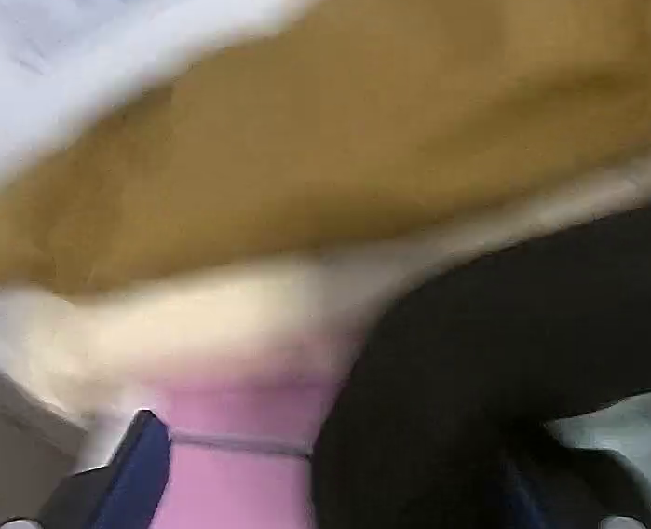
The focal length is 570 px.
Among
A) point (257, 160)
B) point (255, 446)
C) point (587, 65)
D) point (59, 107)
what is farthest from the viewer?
point (59, 107)

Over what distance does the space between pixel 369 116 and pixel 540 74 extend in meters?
0.066

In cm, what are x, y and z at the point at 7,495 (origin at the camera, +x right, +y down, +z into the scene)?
(-78.8, 56.7, 118.4)

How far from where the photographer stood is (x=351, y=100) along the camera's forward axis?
0.211m

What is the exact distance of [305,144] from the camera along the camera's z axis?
0.218m

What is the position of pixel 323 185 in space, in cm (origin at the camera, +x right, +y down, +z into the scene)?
(-0.1, -3.0, 21.6)

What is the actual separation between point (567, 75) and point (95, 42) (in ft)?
1.521

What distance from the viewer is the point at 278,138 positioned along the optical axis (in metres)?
0.226

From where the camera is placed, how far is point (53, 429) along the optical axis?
1.346m

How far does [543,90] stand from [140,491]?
0.184 metres

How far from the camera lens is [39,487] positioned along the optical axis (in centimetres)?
128.3

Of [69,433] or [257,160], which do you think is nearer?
[257,160]

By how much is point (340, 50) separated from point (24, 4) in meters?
0.422

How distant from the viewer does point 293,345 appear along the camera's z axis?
281 millimetres

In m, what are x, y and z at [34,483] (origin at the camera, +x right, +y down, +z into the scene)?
(-0.749, 0.561, 1.267)

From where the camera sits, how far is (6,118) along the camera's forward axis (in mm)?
601

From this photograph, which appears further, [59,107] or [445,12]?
[59,107]

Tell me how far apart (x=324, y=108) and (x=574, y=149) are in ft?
0.322

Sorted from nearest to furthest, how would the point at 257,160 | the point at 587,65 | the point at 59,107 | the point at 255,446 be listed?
1. the point at 587,65
2. the point at 257,160
3. the point at 255,446
4. the point at 59,107

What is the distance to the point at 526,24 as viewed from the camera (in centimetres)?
18.9

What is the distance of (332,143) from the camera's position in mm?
213

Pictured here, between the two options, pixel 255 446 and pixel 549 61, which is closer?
pixel 549 61

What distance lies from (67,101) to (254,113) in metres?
0.435
